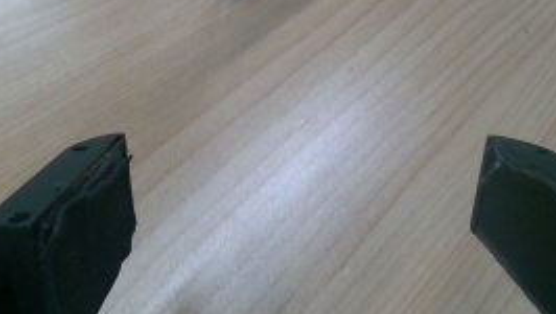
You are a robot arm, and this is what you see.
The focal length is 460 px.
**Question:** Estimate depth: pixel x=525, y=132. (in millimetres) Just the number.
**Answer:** 181

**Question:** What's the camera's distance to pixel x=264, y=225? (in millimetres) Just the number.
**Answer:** 154

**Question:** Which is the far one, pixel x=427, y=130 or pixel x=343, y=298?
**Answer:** pixel x=427, y=130

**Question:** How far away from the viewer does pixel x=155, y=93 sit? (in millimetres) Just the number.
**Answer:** 178

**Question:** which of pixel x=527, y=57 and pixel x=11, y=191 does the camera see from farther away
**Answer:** pixel x=527, y=57

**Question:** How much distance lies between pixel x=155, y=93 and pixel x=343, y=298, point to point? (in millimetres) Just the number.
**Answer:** 104

